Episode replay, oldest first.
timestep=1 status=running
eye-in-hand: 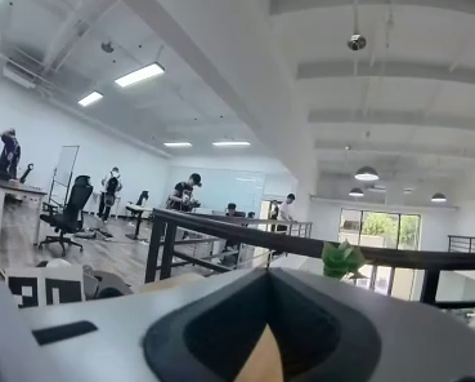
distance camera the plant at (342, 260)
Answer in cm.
49 centimeters
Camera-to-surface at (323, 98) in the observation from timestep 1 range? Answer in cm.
370 centimeters
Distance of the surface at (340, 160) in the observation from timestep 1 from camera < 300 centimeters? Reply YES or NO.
NO
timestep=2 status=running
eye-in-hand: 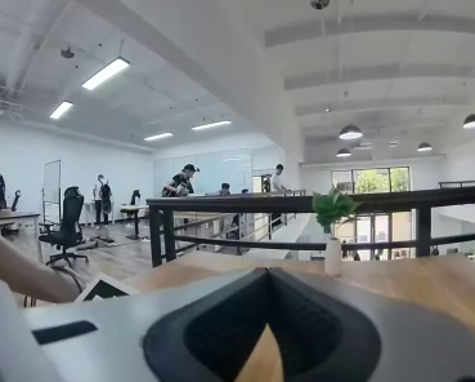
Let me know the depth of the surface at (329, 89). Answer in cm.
421 centimeters
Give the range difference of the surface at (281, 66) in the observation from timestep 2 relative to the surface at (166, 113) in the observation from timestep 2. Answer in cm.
-203 centimeters
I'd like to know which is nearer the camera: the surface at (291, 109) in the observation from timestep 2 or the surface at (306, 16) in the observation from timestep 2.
the surface at (306, 16) in the observation from timestep 2
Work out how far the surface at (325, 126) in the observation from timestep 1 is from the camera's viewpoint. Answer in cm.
455 centimeters
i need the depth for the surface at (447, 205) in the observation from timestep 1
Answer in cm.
434 centimeters
